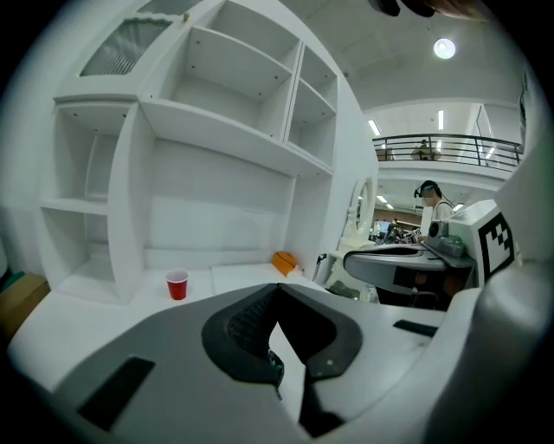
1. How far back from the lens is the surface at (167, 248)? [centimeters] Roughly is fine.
Approx. 45 cm.
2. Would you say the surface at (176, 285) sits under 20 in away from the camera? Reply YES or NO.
YES.
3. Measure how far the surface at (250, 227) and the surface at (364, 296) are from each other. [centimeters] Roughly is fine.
Approx. 102 cm.
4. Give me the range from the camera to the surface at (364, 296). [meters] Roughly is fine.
Approx. 0.83 m.
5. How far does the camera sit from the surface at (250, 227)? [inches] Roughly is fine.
Approx. 26 in.
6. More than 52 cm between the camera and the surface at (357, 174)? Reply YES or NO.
YES.
